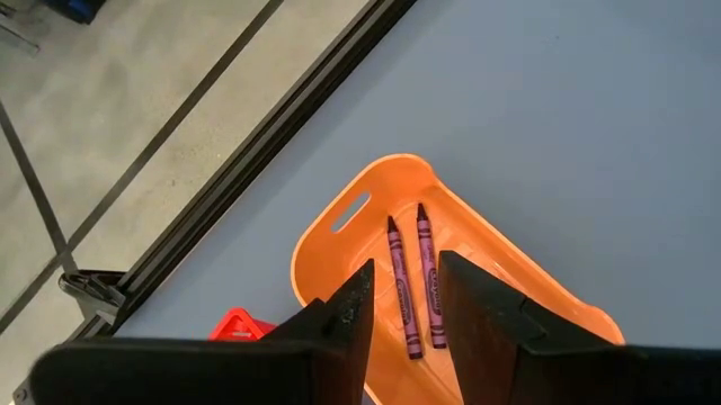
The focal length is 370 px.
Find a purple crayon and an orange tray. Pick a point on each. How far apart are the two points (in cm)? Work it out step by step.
Purple crayon: pixel (414, 347), depth ≈ 22.4 cm
Orange tray: pixel (399, 181), depth ≈ 22.5 cm
Offset across the image ≈ 10.2 cm
Depth offset = 22.5 - 22.4 = 0.1 cm
Total distance = sqrt(offset across the image^2 + depth offset^2) = sqrt(10.2^2 + 0.1^2) = 10.2 cm
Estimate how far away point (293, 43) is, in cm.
145.4
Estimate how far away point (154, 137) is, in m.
1.62
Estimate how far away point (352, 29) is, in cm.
29.1
